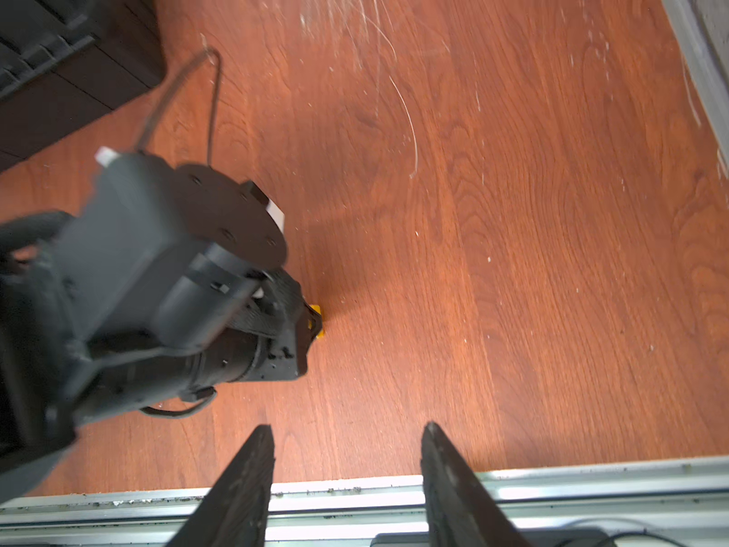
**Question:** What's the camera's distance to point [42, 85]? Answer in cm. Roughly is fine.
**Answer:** I'd estimate 34 cm.

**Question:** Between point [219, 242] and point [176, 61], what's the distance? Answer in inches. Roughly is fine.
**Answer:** That's roughly 18 in.

